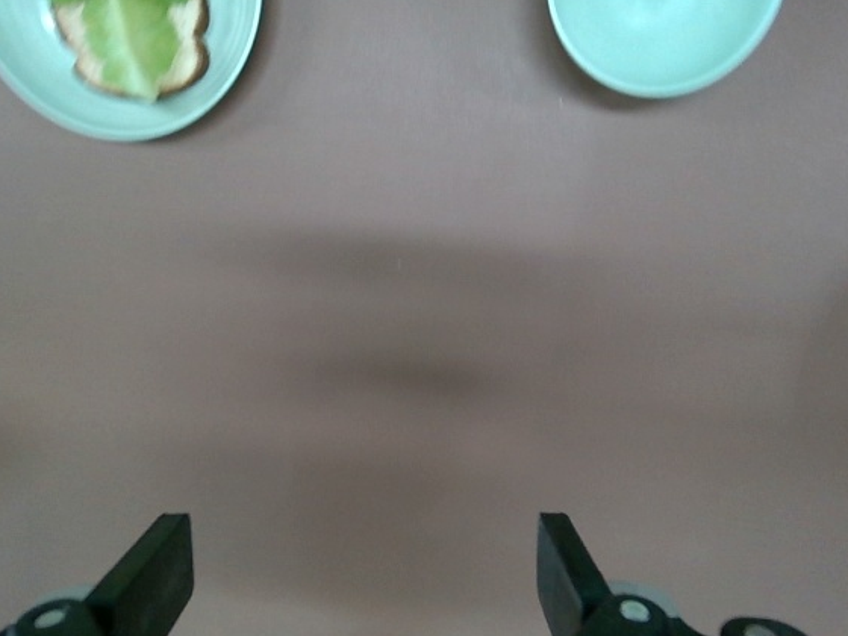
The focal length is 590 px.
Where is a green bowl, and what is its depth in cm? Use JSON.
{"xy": [659, 14], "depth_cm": 37.1}
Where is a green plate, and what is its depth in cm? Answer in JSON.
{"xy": [6, 9], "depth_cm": 39.3}
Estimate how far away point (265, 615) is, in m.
0.521
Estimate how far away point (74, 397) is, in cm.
47.8
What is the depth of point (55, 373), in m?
0.473
